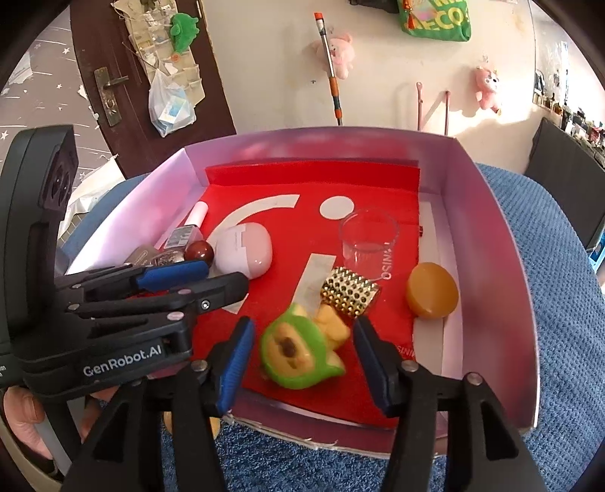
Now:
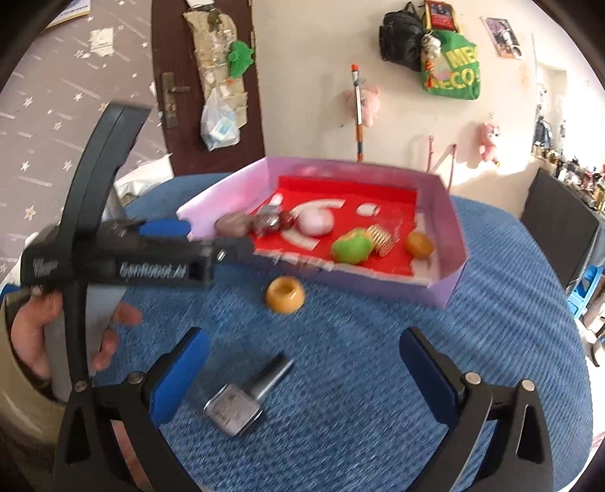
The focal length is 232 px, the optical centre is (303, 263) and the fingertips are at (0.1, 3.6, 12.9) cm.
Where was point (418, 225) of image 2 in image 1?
[424, 229]
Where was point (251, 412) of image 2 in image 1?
out of view
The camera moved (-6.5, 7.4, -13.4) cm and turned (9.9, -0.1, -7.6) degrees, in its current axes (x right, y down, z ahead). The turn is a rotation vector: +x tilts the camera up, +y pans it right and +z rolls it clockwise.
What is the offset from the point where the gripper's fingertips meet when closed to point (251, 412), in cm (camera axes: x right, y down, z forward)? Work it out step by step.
Match in image 1: out of view, so can't triangulate
Depth by eye ~ 12.9 cm
Right of the camera ~ -3.5 cm
Down from the camera ~ 10.0 cm
Offset = (right, down, depth) - fingertips = (-3.5, 10.0, 12.9) - (0.1, 3.6, 12.9) = (-3.6, 6.4, 0.0) cm
Between the fingers? no
